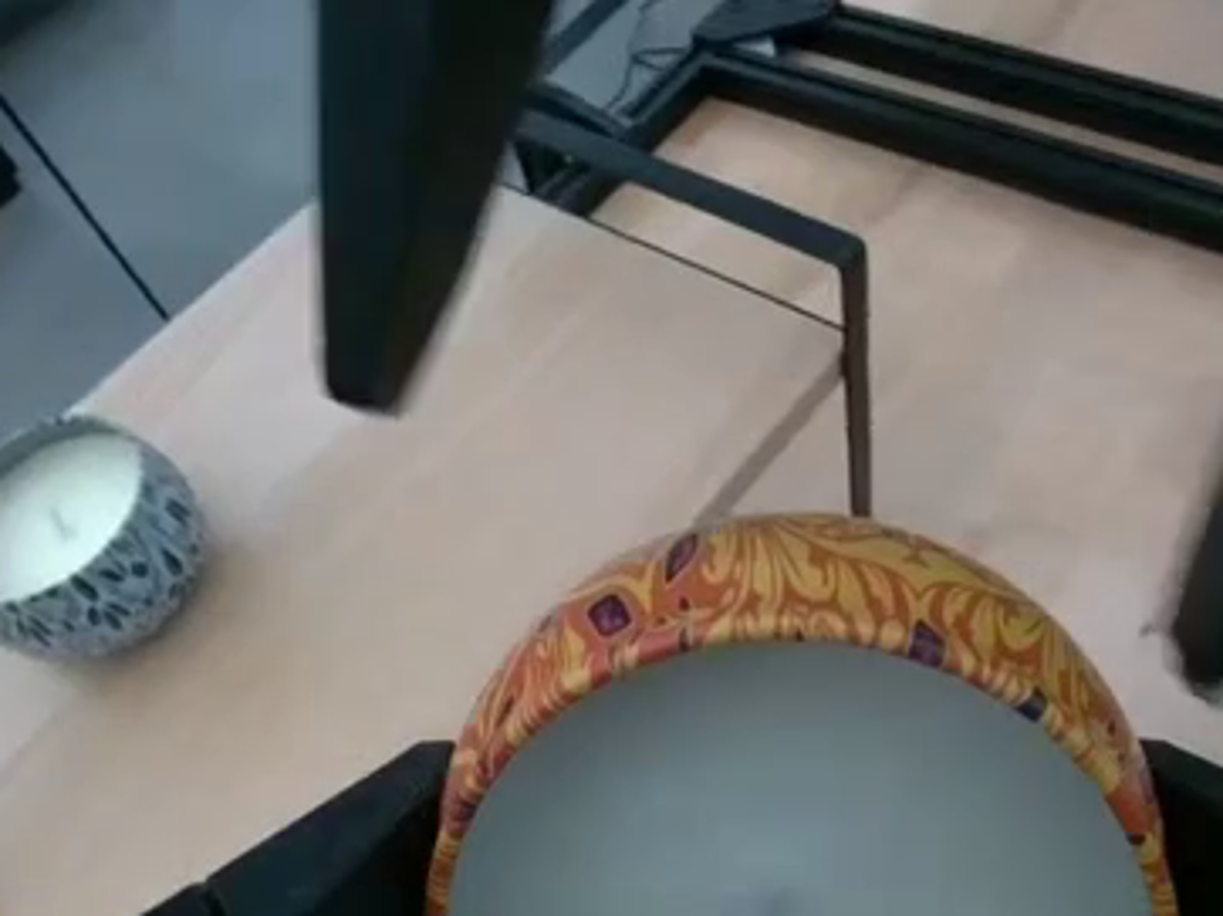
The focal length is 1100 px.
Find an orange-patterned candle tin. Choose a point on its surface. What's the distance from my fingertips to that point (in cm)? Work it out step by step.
Where the fingertips would meet: at (775, 776), depth ≈ 11.0 cm
Orange-patterned candle tin: at (805, 853), depth ≈ 8.8 cm
Forward = object depth - fingertip depth = 8.8 - 11.0 = -2.2 cm
Right of the fingertips ≈ 0.0 cm
Down from the fingertips ≈ 0.2 cm
Total distance = sqrt(forward^2 + right^2 + down^2) = sqrt((-2.2)^2 + 0.0^2 + 0.2^2) = 2.2 cm
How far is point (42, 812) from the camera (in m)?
0.27
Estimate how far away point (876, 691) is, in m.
0.08
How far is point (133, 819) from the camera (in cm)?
26.3
